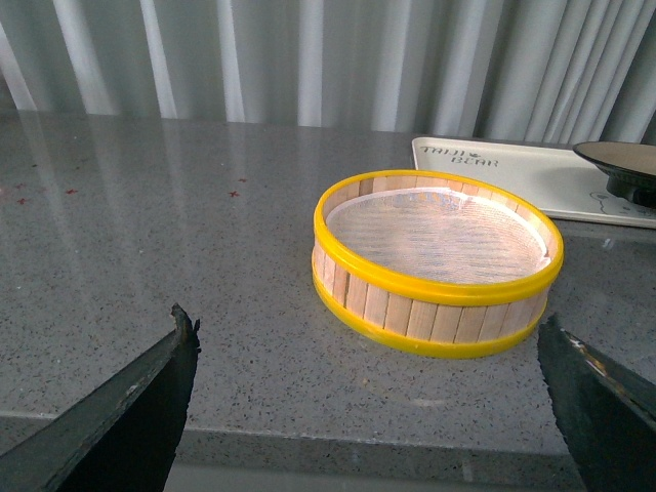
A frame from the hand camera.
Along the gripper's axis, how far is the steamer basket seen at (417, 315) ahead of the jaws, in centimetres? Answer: Depth-wise, along the approach, the steamer basket seen at (417, 315) lies in front of the fingers by 15.4 centimetres.
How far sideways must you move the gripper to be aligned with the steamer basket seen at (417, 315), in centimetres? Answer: To line the gripper up with the steamer basket seen at (417, 315), it needs to move 5.6 centimetres to the right.
